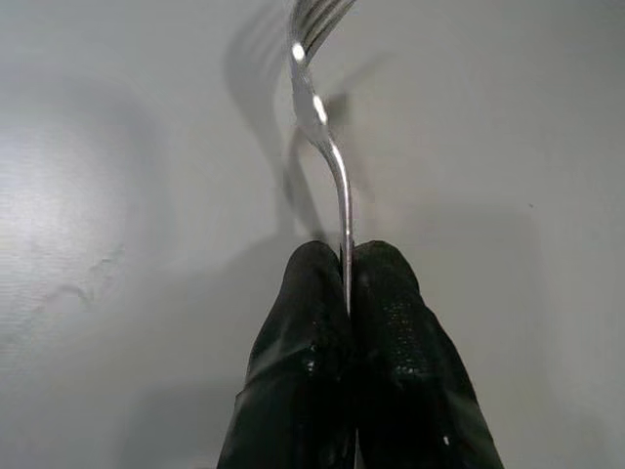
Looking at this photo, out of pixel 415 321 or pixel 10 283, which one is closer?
pixel 415 321

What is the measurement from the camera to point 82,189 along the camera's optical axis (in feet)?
0.324

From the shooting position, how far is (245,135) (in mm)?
116

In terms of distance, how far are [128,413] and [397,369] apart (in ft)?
0.212

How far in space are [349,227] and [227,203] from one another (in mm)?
36

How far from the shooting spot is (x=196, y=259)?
103 millimetres

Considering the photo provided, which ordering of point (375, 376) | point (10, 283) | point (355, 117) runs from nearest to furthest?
point (375, 376) → point (10, 283) → point (355, 117)

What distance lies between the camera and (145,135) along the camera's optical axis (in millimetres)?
107

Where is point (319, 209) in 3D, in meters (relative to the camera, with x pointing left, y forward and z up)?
(-0.002, 0.117, 0.006)

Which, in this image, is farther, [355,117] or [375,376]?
[355,117]

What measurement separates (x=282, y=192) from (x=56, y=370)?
7.0 cm

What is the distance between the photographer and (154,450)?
8.8 centimetres

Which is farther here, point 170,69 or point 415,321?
point 170,69

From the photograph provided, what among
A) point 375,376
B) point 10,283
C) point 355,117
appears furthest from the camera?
point 355,117

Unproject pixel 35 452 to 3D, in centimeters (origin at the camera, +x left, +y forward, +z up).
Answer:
(5.8, 8.3, -4.6)

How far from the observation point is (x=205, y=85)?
0.382 feet

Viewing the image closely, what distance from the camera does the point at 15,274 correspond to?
90mm

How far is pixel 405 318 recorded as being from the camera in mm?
67

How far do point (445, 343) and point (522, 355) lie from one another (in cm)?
7.3

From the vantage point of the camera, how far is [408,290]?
7.4cm

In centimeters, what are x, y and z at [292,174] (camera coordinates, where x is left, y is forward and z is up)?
(0.6, 11.8, 1.7)

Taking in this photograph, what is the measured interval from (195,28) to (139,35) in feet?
0.054

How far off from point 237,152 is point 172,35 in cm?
4.1
